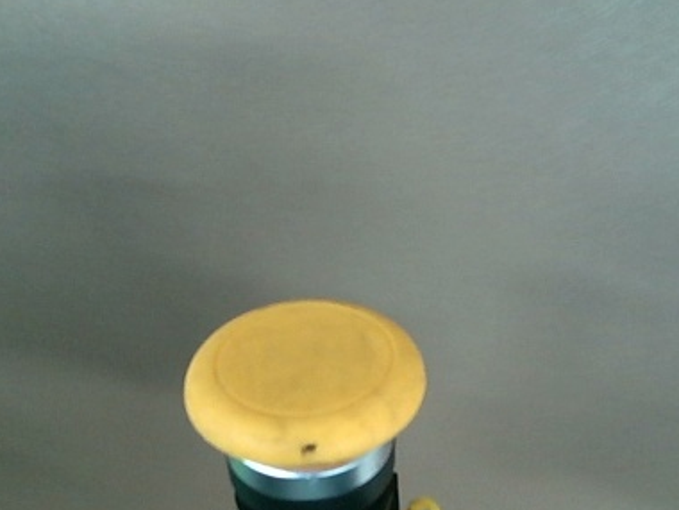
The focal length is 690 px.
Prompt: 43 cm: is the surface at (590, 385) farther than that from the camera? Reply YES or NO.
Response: NO

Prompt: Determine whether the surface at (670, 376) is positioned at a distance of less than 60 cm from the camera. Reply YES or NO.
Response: YES

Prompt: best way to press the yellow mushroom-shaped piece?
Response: Push near the center of its top face, straight along its axis, with the gripper closed.

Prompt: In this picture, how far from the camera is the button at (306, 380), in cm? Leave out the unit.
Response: 11.1

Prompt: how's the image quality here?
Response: soft and grainy, dim lighting

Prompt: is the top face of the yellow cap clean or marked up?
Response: mostly clean, slight smudging

